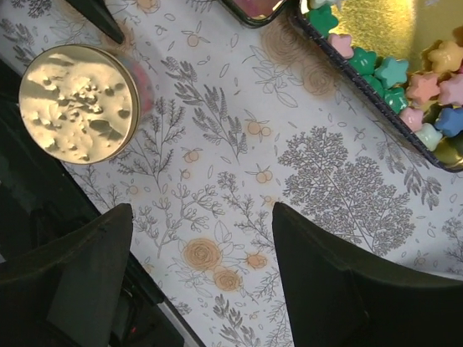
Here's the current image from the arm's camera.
How wide is the gold lid where the fingers would close on it?
A) 44 mm
B) 84 mm
Answer:
B
how far away is the gold lid from the camera in this shot
A) 225 mm
B) 420 mm
Answer:
A
